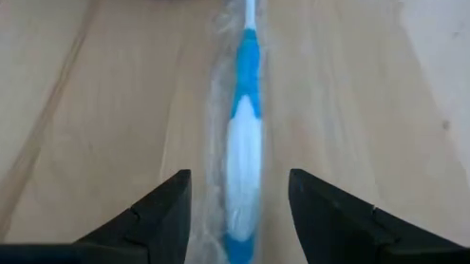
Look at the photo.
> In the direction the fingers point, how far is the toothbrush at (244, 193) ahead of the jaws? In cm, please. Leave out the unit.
0.7
